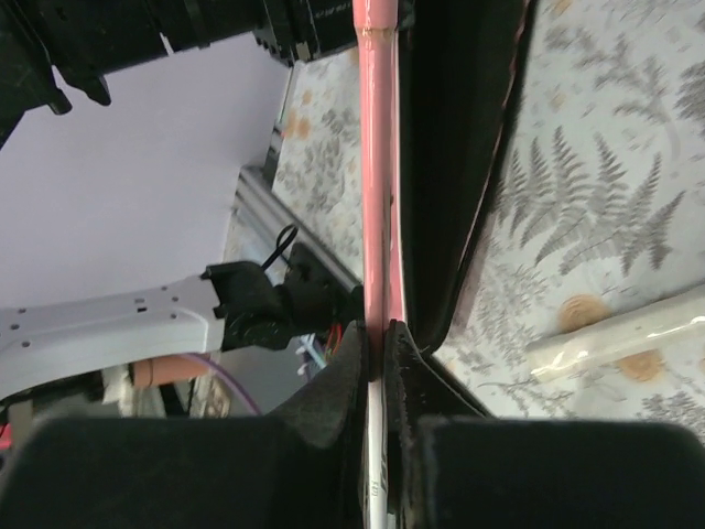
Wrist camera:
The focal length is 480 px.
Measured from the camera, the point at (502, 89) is 14.1 inches away.
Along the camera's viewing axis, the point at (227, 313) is 17.8 inches out.
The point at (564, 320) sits 13.2 inches from the camera.
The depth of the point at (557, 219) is 13.2 inches.
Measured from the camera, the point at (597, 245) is 12.3 inches away.
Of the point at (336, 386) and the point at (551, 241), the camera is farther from the point at (551, 241).
